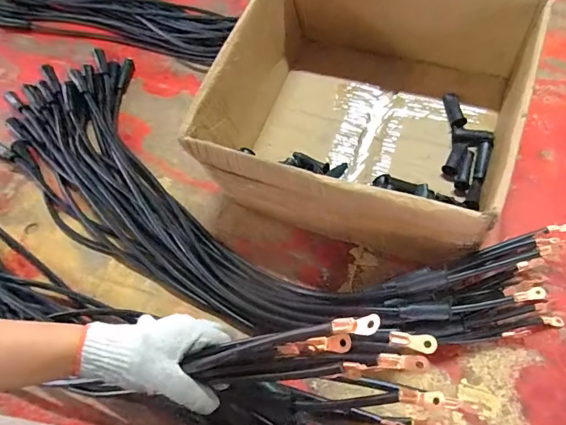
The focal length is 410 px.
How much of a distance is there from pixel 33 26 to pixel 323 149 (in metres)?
0.754

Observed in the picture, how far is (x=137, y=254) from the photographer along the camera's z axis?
0.668m

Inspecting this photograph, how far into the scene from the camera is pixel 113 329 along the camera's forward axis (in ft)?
1.330

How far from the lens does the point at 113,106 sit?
0.833 m

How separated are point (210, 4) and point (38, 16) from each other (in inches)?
14.54

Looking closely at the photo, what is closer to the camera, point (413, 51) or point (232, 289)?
point (232, 289)

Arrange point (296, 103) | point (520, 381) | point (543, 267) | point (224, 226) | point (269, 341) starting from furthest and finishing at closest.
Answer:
point (296, 103), point (224, 226), point (543, 267), point (520, 381), point (269, 341)

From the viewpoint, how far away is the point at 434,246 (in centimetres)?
49.7

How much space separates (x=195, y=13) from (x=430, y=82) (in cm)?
51.0

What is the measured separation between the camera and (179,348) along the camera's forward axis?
0.398m

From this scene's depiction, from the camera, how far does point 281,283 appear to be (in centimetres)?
56.8

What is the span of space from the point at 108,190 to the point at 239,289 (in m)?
0.300

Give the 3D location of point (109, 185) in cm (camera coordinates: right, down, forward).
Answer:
(-28.0, -4.1, 72.3)

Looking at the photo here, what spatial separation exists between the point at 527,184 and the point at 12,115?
0.929m

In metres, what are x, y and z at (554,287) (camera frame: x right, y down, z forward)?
(0.377, 0.105, 0.517)

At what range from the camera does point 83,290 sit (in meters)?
0.656

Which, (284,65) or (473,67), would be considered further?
(284,65)

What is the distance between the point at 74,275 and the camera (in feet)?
2.208

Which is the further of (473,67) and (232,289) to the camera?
(473,67)

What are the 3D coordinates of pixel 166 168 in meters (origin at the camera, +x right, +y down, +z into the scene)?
(-0.192, -0.073, 0.734)

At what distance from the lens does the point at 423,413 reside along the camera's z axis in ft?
1.531

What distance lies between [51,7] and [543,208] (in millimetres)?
1102

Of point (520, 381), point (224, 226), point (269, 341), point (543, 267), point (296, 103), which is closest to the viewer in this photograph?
point (269, 341)
